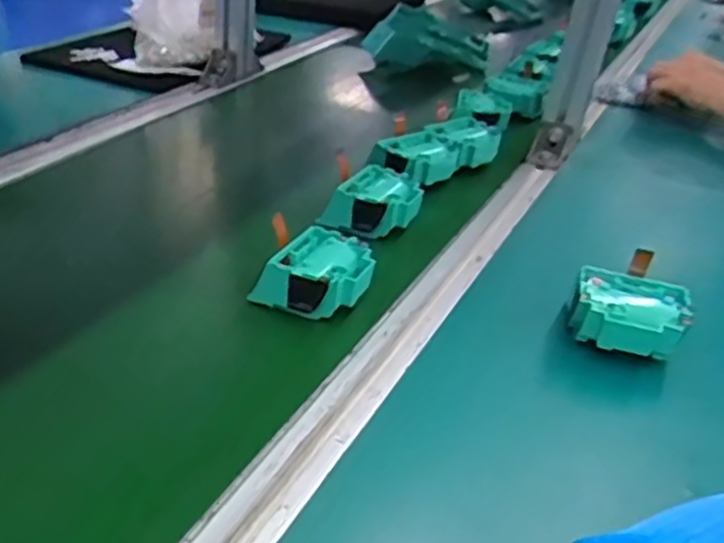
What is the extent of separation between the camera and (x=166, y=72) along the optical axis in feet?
3.276

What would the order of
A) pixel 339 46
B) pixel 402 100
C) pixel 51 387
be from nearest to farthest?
1. pixel 51 387
2. pixel 402 100
3. pixel 339 46

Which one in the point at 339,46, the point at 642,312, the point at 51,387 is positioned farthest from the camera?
the point at 339,46

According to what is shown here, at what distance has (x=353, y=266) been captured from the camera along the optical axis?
1.897ft

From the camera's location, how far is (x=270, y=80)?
1111 millimetres

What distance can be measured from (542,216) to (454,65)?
0.384m

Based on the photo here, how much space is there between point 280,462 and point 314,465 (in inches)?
0.77

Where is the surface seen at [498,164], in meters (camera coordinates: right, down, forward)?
(0.146, -0.115, 0.856)

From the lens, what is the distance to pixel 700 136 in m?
1.022

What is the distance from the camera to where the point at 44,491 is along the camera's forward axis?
29.73 inches

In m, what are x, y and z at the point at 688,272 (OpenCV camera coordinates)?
(0.390, 0.005, 0.958)

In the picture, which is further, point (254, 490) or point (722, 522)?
point (254, 490)

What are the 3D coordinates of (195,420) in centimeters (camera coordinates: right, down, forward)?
(-17.8, 15.9, 76.6)

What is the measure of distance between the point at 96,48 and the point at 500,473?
2.883ft

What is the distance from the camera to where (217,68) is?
3.415 ft

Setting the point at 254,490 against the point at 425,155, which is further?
the point at 425,155

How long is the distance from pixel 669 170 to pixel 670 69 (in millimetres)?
219

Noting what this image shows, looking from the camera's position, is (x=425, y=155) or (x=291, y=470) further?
(x=425, y=155)

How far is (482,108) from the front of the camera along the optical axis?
0.936 m

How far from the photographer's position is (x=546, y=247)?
100.0cm

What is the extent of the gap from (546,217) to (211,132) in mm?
460

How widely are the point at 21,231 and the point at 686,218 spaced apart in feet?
2.392

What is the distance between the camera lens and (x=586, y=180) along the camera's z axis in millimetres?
912
